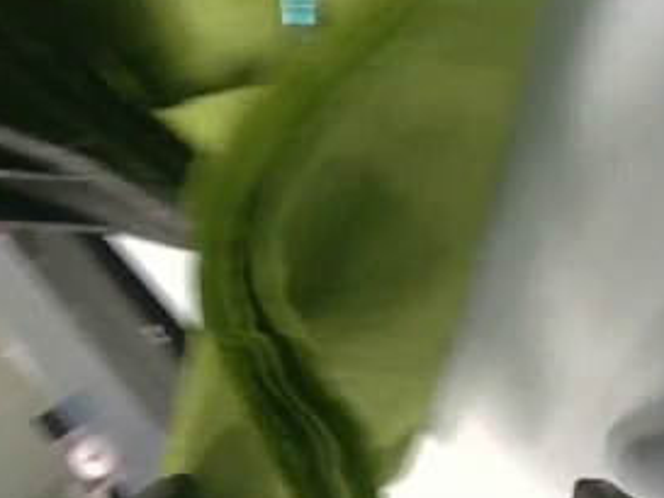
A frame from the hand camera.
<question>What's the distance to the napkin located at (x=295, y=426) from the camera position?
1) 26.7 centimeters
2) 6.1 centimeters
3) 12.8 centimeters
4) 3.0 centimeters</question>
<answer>3) 12.8 centimeters</answer>
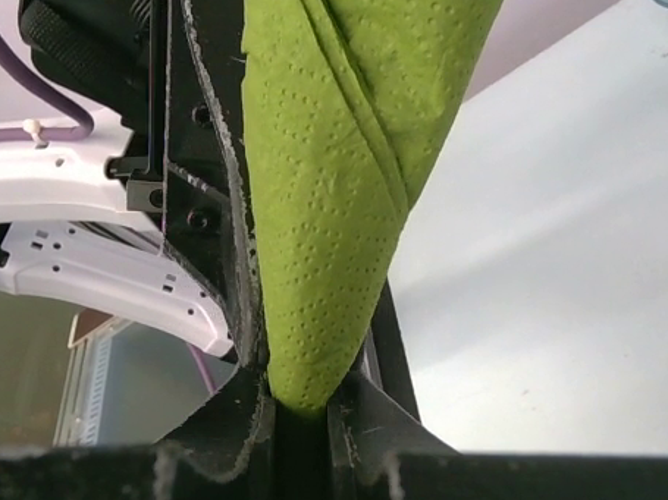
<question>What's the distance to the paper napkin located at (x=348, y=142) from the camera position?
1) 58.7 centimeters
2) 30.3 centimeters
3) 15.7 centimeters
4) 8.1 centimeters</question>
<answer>4) 8.1 centimeters</answer>
